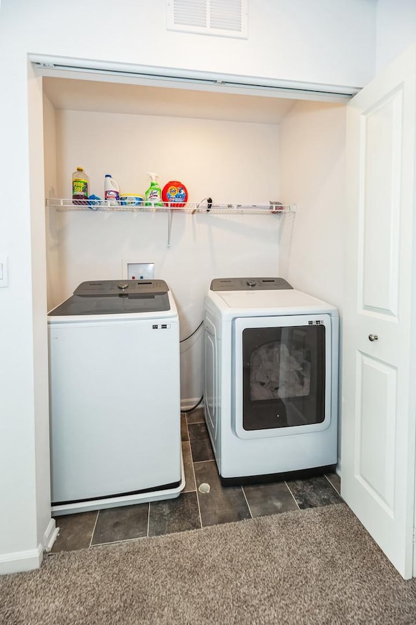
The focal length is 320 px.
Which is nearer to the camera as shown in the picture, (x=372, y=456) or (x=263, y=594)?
(x=263, y=594)

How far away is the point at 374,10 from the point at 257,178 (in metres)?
1.32

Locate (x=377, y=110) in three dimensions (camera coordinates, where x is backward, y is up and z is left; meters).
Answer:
(-1.33, 0.84, -0.71)

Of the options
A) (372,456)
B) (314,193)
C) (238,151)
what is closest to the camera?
(372,456)

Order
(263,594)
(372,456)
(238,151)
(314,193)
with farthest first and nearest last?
(238,151)
(314,193)
(372,456)
(263,594)

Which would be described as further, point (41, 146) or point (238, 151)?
point (238, 151)

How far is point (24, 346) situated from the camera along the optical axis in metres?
1.28

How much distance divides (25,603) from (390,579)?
4.58 ft

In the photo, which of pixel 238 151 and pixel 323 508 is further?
pixel 238 151

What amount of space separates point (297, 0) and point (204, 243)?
1.54 m

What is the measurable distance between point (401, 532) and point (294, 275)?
5.55 feet

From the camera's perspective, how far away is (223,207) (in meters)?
2.56

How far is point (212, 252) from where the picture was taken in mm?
2662

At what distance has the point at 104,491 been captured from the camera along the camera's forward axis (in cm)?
164

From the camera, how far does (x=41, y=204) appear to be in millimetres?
1362

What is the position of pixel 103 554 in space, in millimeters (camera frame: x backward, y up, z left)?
(-1387, -1051, 457)

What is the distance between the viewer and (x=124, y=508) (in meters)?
1.67

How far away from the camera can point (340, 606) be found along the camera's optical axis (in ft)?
3.81

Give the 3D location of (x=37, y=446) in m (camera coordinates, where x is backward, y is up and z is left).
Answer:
(-1.33, -0.56, 0.71)

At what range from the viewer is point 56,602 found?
1188 mm

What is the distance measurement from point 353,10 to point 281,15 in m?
0.36

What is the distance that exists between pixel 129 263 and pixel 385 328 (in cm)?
187

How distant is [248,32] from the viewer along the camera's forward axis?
4.35 feet
